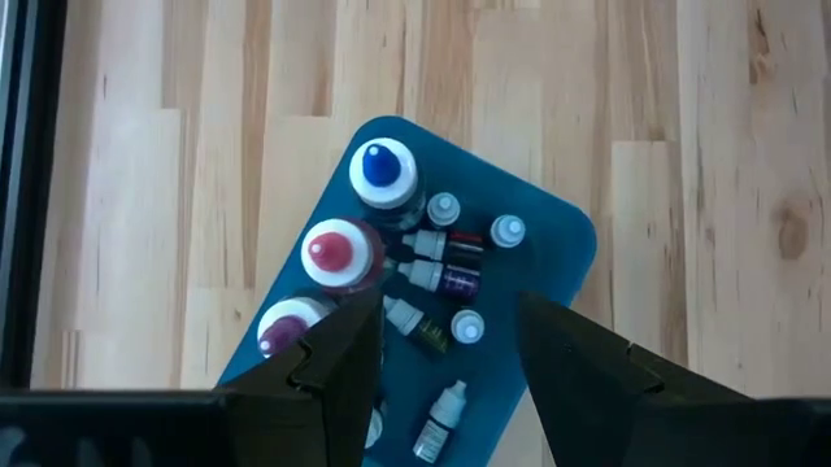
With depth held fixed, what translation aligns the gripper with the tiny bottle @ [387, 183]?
2.3 centimetres left and 1.9 centimetres up, then it's aligned.
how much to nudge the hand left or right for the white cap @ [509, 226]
About 3.6 centimetres right.
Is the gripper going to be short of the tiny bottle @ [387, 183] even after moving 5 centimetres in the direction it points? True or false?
true
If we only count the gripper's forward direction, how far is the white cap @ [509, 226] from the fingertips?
Estimated 10.8 centimetres.
